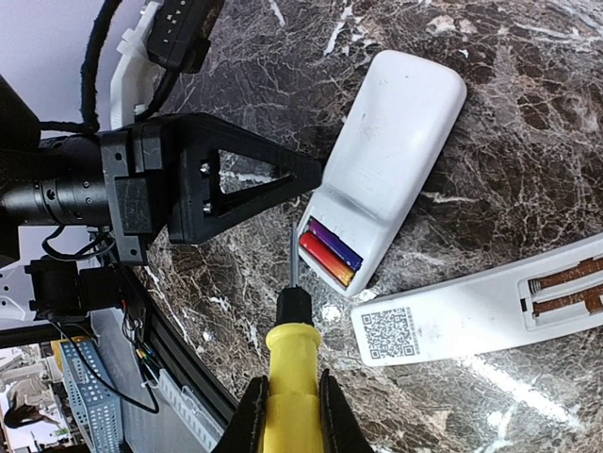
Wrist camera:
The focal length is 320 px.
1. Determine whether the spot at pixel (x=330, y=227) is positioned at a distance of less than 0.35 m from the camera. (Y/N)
Y
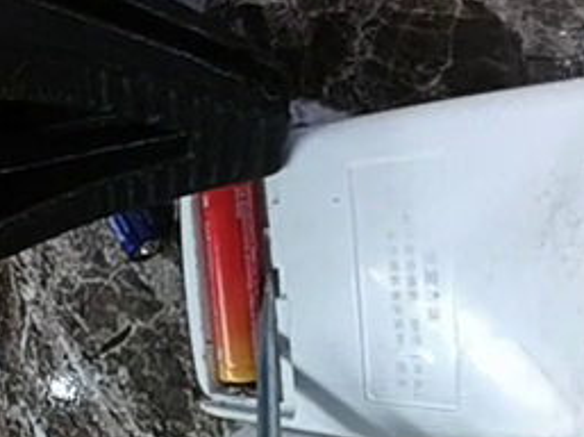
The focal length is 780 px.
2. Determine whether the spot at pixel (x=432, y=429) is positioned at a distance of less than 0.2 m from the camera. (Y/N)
Y
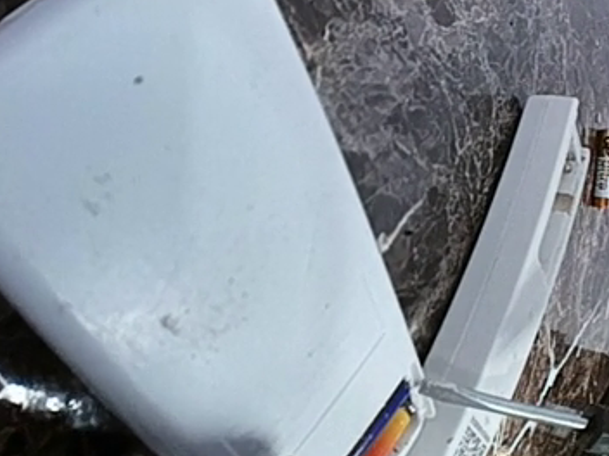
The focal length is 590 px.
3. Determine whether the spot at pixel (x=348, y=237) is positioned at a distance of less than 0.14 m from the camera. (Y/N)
Y
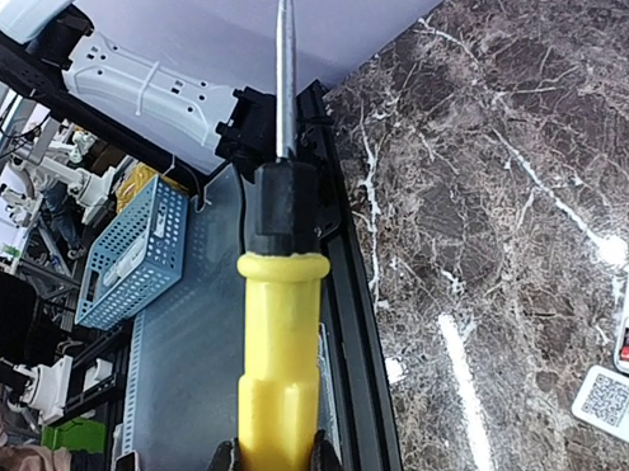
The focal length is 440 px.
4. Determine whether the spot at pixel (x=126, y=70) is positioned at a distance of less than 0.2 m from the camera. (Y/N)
N
